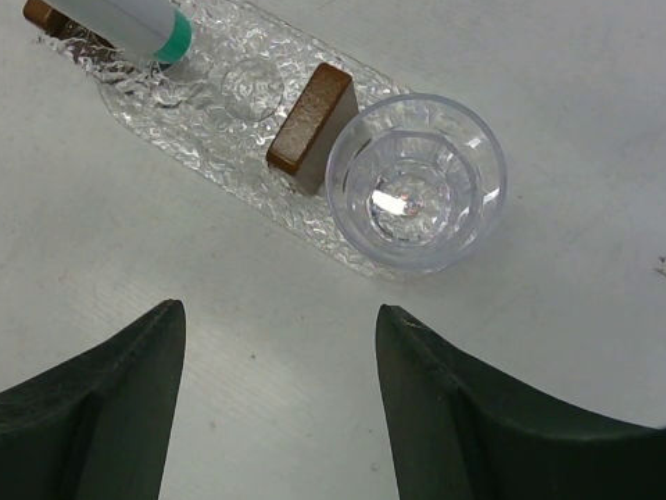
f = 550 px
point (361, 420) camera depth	13.6 inches
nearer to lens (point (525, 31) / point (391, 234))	point (391, 234)
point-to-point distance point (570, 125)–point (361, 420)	8.8 inches
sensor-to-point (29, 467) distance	2.3 inches
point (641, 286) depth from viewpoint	13.2 inches
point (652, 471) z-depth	1.7 inches
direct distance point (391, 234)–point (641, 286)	6.7 inches
